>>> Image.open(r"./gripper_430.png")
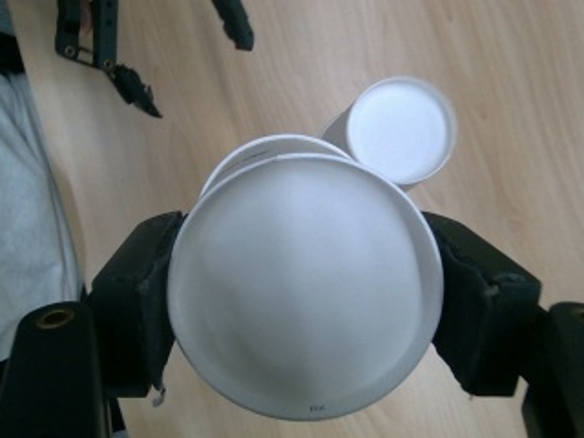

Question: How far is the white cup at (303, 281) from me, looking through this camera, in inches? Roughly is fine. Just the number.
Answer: 3

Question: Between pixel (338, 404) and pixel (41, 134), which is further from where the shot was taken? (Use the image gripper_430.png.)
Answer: pixel (41, 134)

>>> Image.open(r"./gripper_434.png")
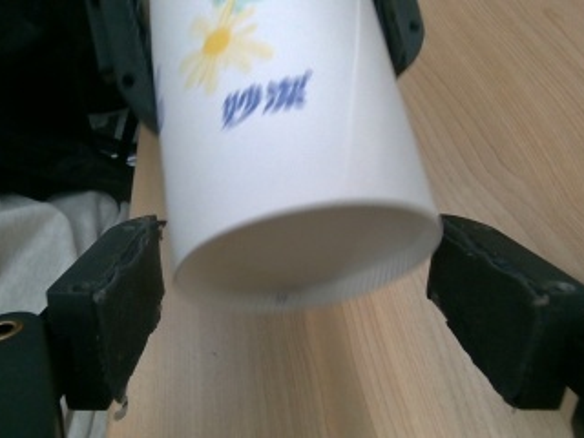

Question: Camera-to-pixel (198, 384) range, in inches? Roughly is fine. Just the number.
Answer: 8

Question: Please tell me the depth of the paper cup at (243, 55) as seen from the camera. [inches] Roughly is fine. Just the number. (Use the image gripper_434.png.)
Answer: 3

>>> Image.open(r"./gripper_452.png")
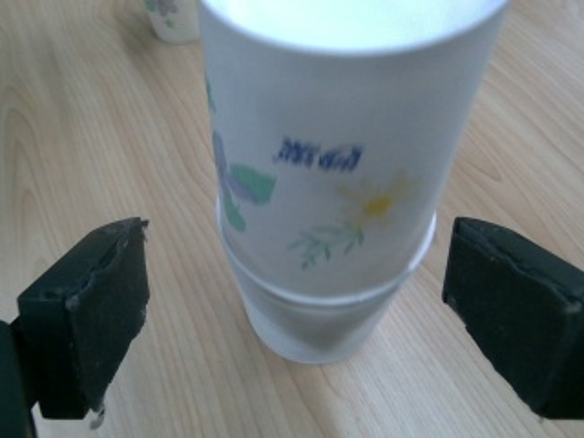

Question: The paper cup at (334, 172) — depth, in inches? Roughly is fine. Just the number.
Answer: 3

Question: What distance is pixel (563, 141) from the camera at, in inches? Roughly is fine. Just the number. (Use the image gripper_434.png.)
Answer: 10

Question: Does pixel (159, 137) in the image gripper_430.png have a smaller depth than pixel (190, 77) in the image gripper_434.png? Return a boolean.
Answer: False

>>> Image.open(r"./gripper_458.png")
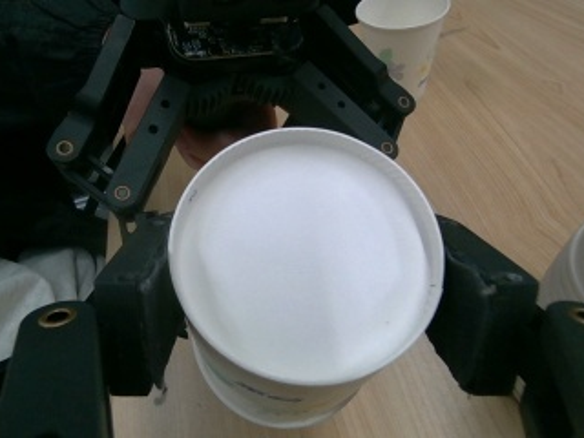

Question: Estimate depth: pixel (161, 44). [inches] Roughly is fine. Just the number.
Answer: 5

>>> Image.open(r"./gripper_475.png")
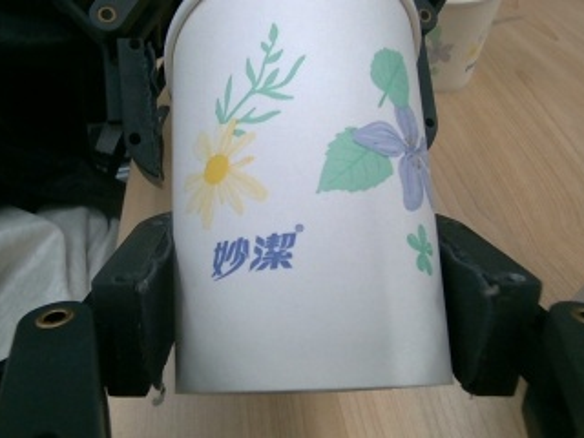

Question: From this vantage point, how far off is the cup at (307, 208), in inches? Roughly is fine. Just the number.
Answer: 3

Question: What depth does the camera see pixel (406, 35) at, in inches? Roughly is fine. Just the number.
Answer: 4

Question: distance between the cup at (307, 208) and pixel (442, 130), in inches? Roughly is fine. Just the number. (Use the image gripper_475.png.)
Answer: 11

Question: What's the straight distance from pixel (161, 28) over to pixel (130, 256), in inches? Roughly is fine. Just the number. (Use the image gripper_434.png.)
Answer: 2

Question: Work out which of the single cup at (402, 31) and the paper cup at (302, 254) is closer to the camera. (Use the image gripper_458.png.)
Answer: paper cup

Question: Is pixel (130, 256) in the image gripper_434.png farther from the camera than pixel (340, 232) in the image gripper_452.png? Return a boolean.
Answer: False

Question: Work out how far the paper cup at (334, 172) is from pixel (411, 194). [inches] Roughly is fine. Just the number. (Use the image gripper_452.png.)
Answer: 1

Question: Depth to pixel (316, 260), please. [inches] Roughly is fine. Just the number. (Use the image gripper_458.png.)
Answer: 3

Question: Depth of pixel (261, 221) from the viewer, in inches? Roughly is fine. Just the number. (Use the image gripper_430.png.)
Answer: 3

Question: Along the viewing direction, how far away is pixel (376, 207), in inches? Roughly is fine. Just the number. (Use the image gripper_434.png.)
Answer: 3

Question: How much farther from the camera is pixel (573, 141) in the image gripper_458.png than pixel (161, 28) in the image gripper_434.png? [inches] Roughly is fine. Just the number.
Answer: 9

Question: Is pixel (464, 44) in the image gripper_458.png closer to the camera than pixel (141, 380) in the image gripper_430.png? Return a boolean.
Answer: False

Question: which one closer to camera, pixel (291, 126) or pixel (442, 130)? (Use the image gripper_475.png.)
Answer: pixel (291, 126)

